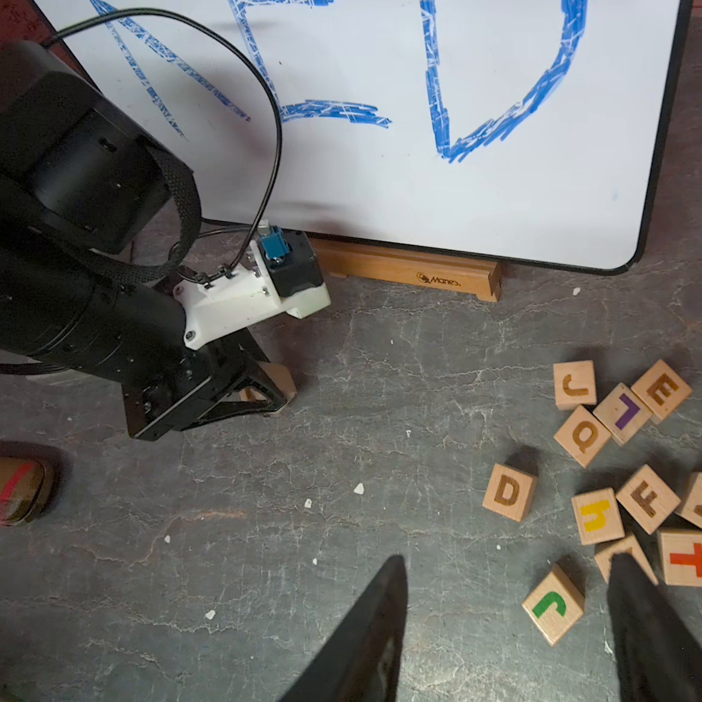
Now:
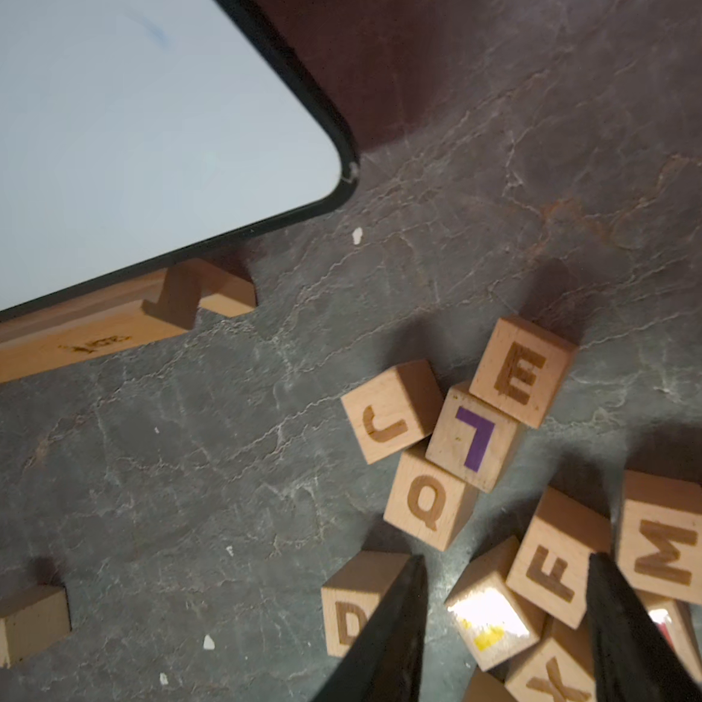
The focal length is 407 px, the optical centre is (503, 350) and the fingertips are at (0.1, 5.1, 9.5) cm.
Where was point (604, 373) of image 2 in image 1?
[694, 416]
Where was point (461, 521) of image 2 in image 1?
[597, 456]
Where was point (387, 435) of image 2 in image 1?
[574, 393]
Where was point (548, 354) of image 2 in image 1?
[681, 386]
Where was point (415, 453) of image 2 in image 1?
[587, 409]
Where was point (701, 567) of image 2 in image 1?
out of view
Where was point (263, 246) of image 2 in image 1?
[516, 272]
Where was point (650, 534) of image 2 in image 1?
out of view
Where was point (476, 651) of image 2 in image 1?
[583, 530]
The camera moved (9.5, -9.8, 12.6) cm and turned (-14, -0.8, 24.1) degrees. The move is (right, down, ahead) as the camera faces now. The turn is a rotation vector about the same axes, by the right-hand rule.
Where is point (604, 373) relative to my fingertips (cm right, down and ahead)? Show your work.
In image 1: (694, 416)
Lens distortion: small
Without the rotation = (694, 416) rotated by (14, 0.8, -24.1) degrees = (693, 232)
Parallax in y = 232 − 373 = -141 px
Pixels from centre = 232 − 350 = -118 px
Depth = (focal length × move down − pixels from centre × move ahead) ÷ parallax = (407 × (-9.8) − (-118) × 12.6) ÷ (-141) = (-3988.6 − (-1486.8)) ÷ (-141) = -2501.8 ÷ (-141) = 17.7 cm
Right of the camera = (x − centre x) × depth ÷ focal length = (604 − 503) × 17.7 ÷ 407 = 4.4 cm
Down from the camera = (y − centre y) × depth ÷ focal length = (373 − 350) × 17.7 ÷ 407 = 1.0 cm
From the fingertips = (right, down, depth) − fingertips = (4.4, 1.0, 17.7) − (0.1, 5.1, 9.5) = (4.3, -4.1, 8.2) cm
Between the fingers? no
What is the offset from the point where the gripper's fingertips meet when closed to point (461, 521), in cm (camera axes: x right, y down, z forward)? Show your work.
In image 1: (597, 456)
Lens distortion: small
Without the rotation = (597, 456) rotated by (14, 0.8, -24.1) degrees = (615, 310)
Parallax in y = 310 − 521 = -211 px
Pixels from centre = 310 − 350 = -40 px
Depth = (focal length × move down − pixels from centre × move ahead) ÷ parallax = (407 × (-9.8) − (-40) × 12.6) ÷ (-211) = (-3988.6 − (-504)) ÷ (-211) = -3484.6 ÷ (-211) = 16.5 cm
Right of the camera ≈ -1.7 cm
Down from the camera ≈ 6.5 cm
From the fingertips = (right, down, depth) − fingertips = (-1.7, 6.5, 16.5) − (0.1, 5.1, 9.5) = (-1.8, 1.4, 7.0) cm
Between the fingers? no
